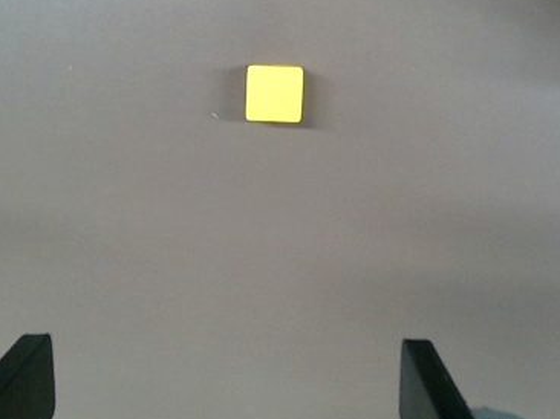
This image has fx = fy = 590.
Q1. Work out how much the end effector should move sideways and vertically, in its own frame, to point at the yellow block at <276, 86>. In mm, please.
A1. The gripper should go 18mm to the right and 63mm up.

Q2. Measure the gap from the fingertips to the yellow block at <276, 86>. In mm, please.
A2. Something like 379mm.

